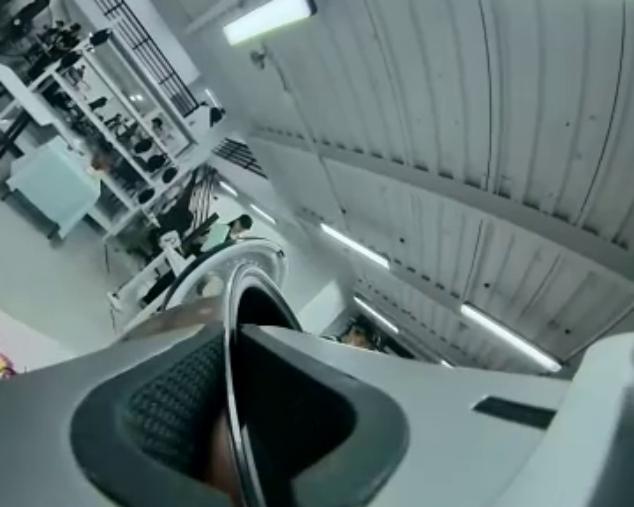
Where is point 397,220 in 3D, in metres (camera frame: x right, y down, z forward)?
(0.995, -0.379, 3.418)

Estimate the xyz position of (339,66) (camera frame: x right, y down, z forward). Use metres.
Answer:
(0.287, -1.577, 2.012)

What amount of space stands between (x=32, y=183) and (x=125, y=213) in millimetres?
1580

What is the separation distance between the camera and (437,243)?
3206 millimetres

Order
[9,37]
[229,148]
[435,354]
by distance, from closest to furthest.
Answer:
[9,37] < [229,148] < [435,354]

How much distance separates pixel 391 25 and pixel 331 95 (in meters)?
1.019

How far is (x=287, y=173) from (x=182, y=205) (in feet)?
5.879

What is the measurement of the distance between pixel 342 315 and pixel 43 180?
15.963ft

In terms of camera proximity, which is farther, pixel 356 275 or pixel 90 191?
pixel 356 275

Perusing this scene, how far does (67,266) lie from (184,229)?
2.038 meters

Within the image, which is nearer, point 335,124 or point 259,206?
point 335,124

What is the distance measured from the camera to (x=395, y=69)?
175.3cm

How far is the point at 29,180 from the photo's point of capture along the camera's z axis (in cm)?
120.8

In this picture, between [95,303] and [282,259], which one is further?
[95,303]

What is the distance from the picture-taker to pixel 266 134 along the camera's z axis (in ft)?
12.173

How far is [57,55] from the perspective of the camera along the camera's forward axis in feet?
5.121

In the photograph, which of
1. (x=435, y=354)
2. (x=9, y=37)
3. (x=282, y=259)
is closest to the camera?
(x=282, y=259)

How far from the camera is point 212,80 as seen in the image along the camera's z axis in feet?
10.020

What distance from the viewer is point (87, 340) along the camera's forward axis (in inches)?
54.66

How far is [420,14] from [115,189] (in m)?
3.480

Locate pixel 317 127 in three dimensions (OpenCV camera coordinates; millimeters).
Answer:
(71, -1458, 2970)

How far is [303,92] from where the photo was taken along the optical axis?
8.457ft

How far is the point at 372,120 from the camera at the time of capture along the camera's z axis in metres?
2.357
